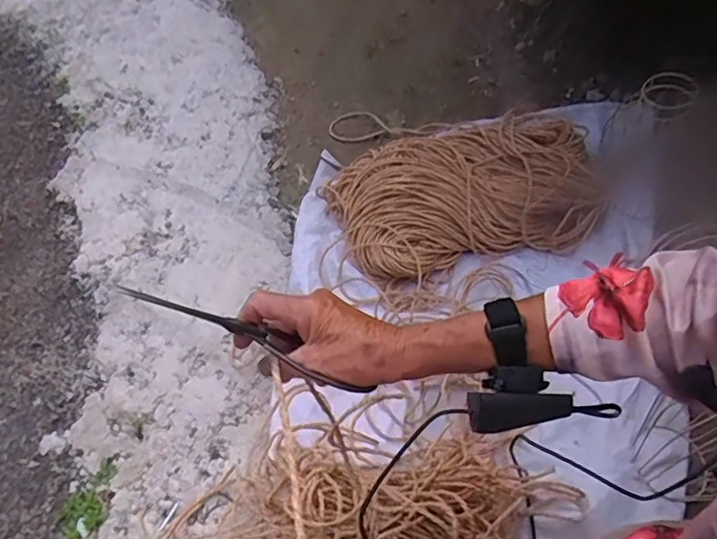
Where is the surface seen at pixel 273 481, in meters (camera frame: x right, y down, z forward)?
(-0.122, 0.307, 0.783)

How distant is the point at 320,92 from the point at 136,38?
60.0 centimetres

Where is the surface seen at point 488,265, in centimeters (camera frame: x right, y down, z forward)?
(25.5, -0.7, 107.5)

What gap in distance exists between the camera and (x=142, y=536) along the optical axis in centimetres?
82.8

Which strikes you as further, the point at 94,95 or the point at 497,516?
the point at 94,95

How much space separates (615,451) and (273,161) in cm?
97.4

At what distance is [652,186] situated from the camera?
107.3 cm

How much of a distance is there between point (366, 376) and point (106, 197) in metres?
1.107

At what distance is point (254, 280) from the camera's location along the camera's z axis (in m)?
1.108

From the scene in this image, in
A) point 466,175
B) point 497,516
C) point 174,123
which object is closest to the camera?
point 497,516

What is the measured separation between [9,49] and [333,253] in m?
1.337

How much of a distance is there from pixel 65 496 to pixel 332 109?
1082 millimetres

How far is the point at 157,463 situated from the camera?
897 millimetres

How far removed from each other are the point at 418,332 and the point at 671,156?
87.6cm

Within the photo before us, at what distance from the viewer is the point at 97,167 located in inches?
54.33

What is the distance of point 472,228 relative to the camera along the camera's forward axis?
3.516 ft

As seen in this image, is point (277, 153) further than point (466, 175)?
Yes

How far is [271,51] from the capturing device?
1.704m

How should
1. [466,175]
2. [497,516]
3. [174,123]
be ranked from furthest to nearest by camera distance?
[174,123] > [466,175] > [497,516]

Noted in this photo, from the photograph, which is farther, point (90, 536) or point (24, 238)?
point (24, 238)

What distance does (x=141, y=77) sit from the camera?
1603mm

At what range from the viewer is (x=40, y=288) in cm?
116.0

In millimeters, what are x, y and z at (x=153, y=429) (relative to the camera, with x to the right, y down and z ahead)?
(-345, 272, 933)
